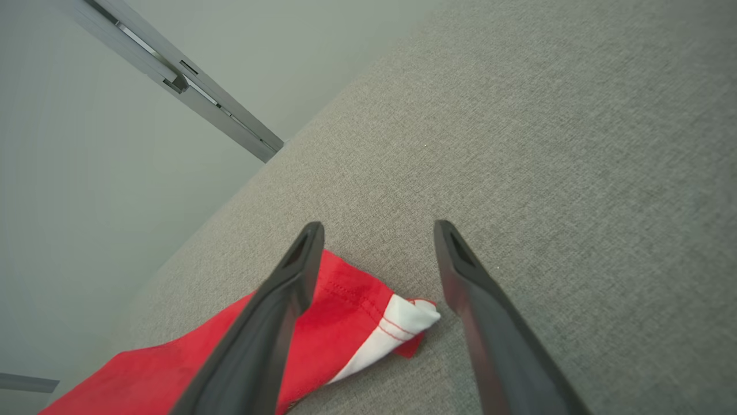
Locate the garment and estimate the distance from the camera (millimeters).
(397,323), 142 mm
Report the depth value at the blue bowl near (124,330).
I can't tell, because I don't see any blue bowl.
